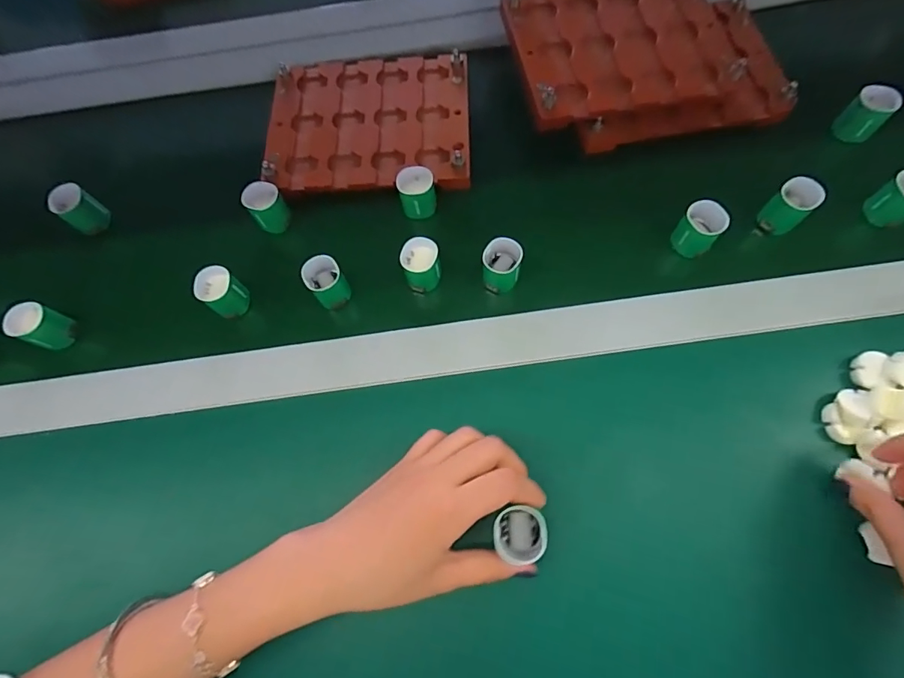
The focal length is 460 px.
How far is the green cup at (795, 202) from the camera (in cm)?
36.7
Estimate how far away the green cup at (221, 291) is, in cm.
37.5
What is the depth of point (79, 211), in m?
0.392
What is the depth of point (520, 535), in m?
0.256
